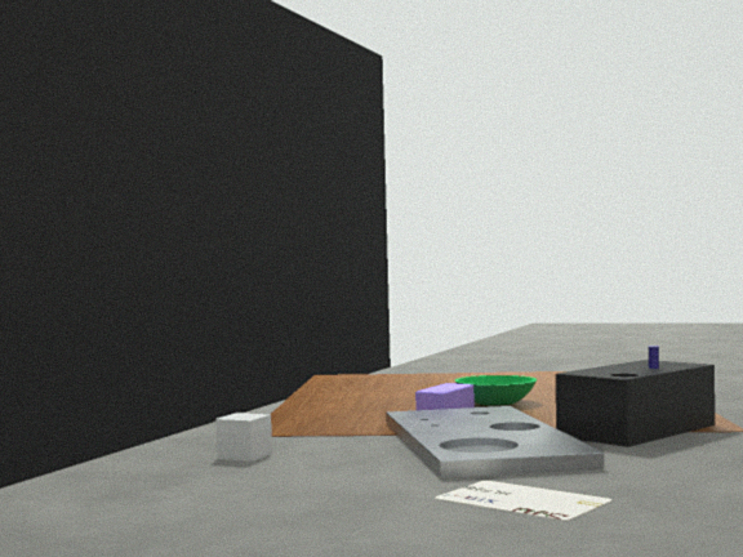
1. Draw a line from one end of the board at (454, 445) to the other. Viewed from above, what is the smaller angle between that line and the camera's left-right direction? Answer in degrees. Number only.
81
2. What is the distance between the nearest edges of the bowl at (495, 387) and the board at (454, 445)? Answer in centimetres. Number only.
5.5
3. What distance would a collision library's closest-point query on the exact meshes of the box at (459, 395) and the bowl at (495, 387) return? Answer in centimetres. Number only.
0.6
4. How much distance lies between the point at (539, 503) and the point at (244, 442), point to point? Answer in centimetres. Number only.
23.3
